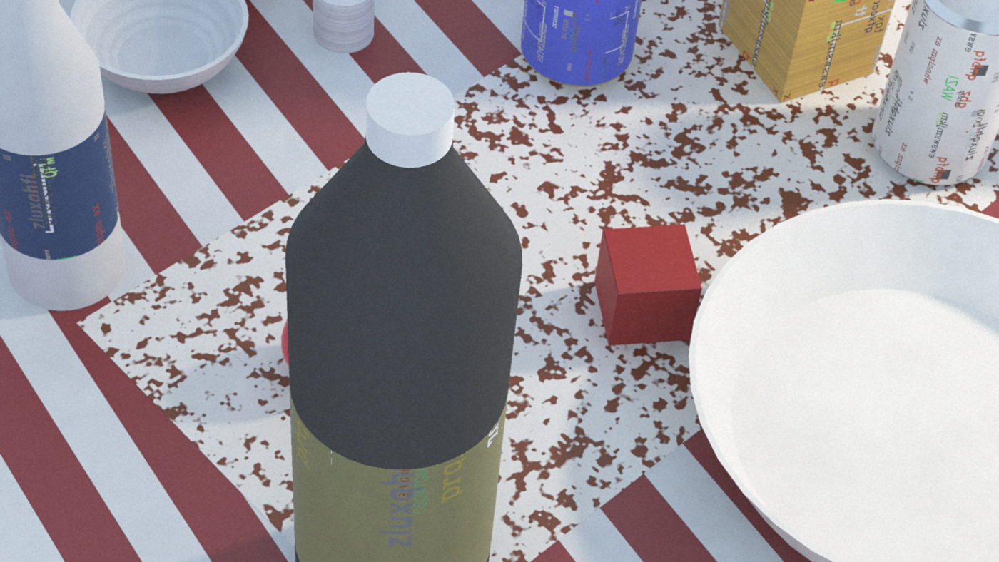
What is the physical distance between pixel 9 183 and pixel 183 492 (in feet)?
0.55

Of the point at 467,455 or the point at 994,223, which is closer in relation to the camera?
the point at 467,455

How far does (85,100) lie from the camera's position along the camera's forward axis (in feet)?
2.89

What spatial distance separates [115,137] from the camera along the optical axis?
41.57 inches

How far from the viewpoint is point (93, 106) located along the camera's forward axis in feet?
2.92

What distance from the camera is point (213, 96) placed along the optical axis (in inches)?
42.55

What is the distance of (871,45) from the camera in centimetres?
110.5

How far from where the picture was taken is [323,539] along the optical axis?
0.80 meters

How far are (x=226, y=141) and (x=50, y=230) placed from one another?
0.512ft

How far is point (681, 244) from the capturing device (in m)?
0.97

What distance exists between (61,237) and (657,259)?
0.30 metres

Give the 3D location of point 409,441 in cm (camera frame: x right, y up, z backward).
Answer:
(-3.4, -6.1, -72.7)

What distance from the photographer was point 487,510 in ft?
2.65

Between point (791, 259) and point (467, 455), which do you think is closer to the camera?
point (467, 455)

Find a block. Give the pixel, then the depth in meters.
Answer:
[647, 284], 0.955 meters

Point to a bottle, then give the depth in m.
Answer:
(400, 343), 0.681 m

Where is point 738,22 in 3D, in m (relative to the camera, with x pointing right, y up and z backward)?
(0.140, 0.151, -1.120)

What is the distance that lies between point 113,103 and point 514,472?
0.33m

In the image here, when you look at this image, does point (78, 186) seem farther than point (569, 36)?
No
